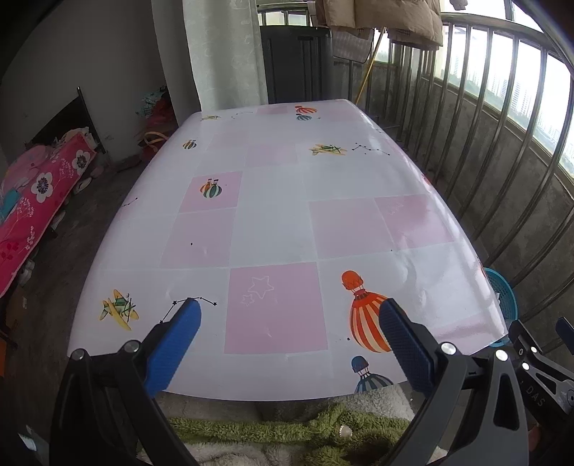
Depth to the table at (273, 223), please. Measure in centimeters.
Approx. 28.4 centimeters.
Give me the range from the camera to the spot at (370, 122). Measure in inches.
Approx. 20.0 inches.
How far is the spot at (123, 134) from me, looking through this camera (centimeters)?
Approx. 144.7 centimeters.
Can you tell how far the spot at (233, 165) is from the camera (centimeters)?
Approx. 38.4 centimeters.
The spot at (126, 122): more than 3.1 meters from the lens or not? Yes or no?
No.
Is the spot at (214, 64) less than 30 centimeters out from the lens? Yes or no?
No.
